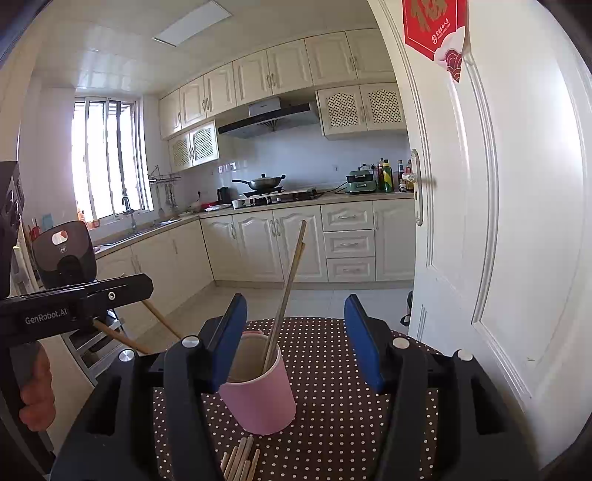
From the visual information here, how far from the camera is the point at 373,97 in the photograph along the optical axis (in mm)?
1543

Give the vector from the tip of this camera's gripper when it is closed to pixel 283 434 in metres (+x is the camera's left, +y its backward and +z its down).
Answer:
(0.015, -0.067, 0.184)

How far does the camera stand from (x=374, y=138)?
186.3cm

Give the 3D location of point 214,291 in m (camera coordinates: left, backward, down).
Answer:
(0.807, -2.127, 0.480)

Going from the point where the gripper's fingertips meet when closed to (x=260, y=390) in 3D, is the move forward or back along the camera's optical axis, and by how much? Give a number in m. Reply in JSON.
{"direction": "forward", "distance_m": 0.044}

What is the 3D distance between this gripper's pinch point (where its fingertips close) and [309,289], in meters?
1.87

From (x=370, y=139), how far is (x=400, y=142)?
0.949ft

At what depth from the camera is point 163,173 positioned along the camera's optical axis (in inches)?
86.68

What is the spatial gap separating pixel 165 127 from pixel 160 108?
29.3 centimetres

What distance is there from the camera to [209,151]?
2119mm

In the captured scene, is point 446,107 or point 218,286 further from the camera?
point 218,286

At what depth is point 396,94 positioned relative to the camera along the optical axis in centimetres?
147.3

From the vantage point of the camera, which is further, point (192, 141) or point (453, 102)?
point (192, 141)

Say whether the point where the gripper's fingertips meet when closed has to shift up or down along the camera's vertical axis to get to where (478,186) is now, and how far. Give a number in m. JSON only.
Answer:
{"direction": "up", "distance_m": 0.140}

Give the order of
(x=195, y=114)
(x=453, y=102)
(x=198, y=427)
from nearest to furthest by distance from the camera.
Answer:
(x=198, y=427), (x=453, y=102), (x=195, y=114)

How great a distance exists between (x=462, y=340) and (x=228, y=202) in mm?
2396

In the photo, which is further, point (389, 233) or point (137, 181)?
point (137, 181)

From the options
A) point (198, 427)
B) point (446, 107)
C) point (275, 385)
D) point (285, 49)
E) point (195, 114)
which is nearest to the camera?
point (198, 427)

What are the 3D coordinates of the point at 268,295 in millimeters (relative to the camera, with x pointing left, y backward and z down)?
(242, -1965, 459)

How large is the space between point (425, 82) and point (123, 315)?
6.308ft

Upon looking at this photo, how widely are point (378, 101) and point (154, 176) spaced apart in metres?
2.33

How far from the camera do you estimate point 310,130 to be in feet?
6.63

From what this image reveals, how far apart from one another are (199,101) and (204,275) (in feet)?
5.84

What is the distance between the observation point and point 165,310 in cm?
158.8

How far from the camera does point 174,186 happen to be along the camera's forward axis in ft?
7.78

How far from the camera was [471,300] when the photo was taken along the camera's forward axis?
365 millimetres

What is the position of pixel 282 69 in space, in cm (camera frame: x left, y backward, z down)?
(11.7, -157.0, -150.0)
